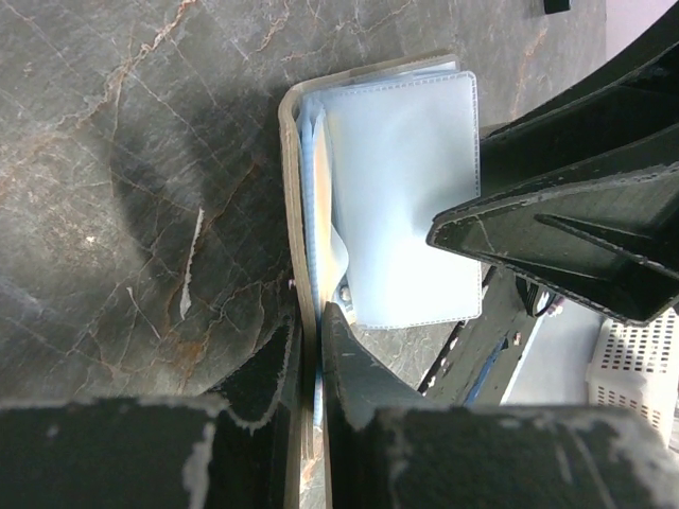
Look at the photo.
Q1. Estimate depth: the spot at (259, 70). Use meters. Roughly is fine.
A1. Roughly 0.15 meters

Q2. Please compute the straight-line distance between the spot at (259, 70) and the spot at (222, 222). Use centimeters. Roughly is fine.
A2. Roughly 5 centimeters

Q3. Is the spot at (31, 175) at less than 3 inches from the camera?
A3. No

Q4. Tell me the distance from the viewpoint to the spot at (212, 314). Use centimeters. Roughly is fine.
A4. Roughly 15 centimeters

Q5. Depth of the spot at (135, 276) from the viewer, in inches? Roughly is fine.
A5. Roughly 5 inches

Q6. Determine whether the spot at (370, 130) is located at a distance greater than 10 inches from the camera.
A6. No

